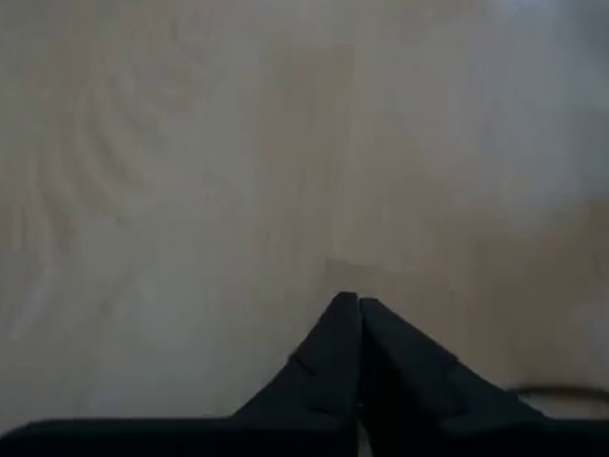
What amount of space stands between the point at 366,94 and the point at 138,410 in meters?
0.101

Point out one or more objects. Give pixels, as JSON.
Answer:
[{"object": "thin strand", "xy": [573, 391]}]

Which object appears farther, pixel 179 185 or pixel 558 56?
pixel 558 56

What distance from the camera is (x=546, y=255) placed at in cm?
13.3

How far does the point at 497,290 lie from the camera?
12.3 cm

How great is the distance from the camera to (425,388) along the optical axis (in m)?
0.064

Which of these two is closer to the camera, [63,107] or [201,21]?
[63,107]

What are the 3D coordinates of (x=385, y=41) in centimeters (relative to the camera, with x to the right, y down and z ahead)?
(2.6, -5.8, 15.0)

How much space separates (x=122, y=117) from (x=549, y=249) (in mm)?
119

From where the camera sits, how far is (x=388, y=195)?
126 mm

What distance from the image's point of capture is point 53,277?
93mm

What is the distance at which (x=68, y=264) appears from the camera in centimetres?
9.5

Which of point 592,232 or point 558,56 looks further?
point 558,56

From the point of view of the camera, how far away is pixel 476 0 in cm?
17.3

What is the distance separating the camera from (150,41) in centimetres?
12.2

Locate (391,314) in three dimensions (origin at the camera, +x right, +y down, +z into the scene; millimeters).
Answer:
(17, 17, 94)

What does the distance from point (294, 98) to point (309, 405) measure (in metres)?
0.091

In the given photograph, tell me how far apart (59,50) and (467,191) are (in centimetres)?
11.1
